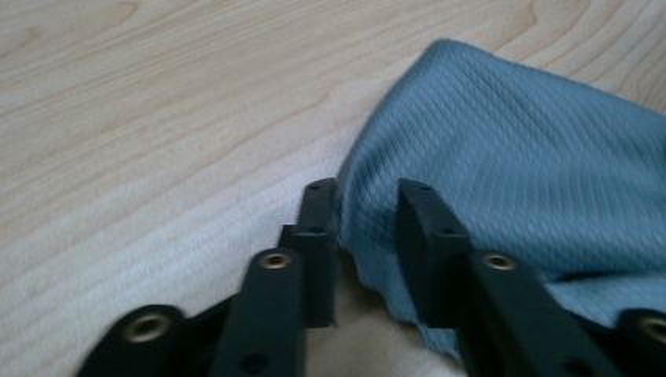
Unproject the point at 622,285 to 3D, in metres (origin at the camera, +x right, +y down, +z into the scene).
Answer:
(0.082, 0.028, 0.095)

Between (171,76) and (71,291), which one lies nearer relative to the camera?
(71,291)

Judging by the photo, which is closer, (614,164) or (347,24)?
(614,164)

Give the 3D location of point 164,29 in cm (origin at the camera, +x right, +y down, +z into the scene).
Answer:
(-7.7, -7.3, 15.6)

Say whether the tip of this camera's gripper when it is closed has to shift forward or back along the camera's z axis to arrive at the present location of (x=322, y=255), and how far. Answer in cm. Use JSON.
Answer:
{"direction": "back", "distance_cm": 3.9}

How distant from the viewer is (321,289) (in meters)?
0.07

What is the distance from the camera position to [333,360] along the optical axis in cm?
10.1

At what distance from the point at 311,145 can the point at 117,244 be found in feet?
0.25

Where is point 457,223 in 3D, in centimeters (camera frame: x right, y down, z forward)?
(2.8, 0.8, 7.5)

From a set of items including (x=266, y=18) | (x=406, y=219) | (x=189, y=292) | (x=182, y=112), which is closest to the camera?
(x=406, y=219)

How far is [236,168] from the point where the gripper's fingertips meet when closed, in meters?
0.05

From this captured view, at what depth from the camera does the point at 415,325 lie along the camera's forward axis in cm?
10.5

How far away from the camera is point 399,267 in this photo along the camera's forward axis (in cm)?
9.3

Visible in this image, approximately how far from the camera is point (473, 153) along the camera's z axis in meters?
0.11

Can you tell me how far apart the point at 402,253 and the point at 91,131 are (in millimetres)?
123

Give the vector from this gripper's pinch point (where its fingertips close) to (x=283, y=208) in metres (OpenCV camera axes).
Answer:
(-0.028, 0.001, 0.009)

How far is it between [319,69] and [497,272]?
11.8 centimetres

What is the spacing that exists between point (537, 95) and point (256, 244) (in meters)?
0.10

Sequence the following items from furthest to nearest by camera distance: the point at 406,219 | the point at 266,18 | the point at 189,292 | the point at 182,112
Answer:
the point at 266,18 → the point at 182,112 → the point at 189,292 → the point at 406,219

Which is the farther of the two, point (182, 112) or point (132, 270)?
point (182, 112)

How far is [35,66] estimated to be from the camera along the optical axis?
14.0 centimetres

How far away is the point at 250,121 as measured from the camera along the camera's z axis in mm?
137

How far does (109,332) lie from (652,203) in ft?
0.48

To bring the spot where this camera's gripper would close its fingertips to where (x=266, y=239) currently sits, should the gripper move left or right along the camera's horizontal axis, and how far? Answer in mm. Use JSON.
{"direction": "left", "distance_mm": 33}

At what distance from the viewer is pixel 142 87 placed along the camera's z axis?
0.14 meters

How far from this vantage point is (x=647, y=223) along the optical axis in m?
0.10
